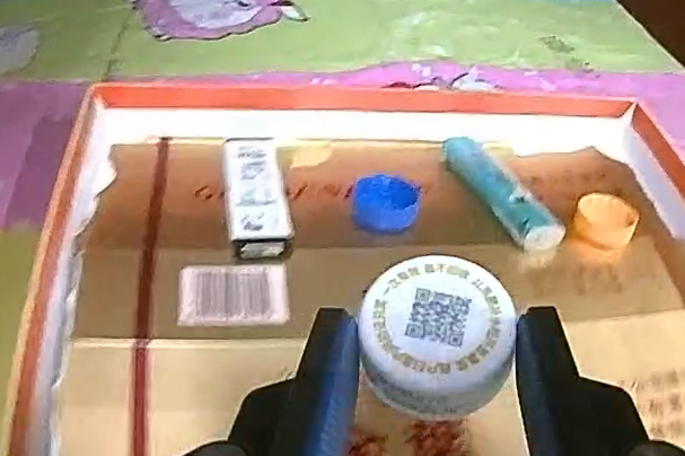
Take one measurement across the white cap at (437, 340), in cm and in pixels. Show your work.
Actual span ≈ 3.0 cm
Edge pixels: (437, 255), (437, 418)
Span in the image = 418 − 255 = 163 px
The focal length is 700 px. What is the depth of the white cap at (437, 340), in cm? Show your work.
Distance from the camera = focal length × actual span / span in the image = 700 × 3.0 / 163 = 12.9 cm
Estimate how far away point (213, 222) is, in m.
0.292
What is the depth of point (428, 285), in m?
0.127
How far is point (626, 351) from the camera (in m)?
0.277
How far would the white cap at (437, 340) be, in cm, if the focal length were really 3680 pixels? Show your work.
Distance from the camera = focal length × actual span / span in the image = 3680 × 3.0 / 163 = 67.7 cm
